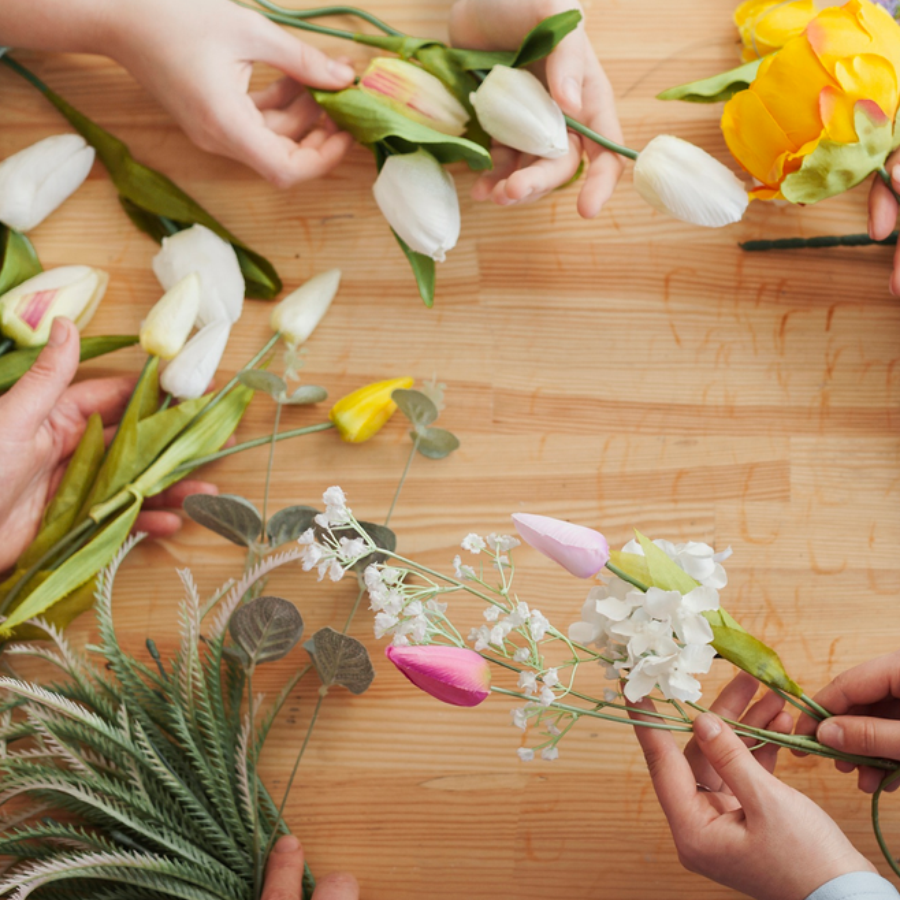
[request] The tulip leaf seen at x=155, y=193 — how wide is it in reality? No need to be exact. Answer in a sentence.
[reply] For the tulip leaf seen at x=155, y=193, the width is 0.03 m.
[request] the depth at the artificial flower seen at x=829, y=106? No need to be exact. Answer in a sentence.
[reply] The distance between the lens and the artificial flower seen at x=829, y=106 is 0.57 m.
[request] The tulip leaf seen at x=155, y=193 — how long is it? No need to be exact. Answer in a sentence.
[reply] Based on the photo, the length of the tulip leaf seen at x=155, y=193 is estimated at 0.22 m.
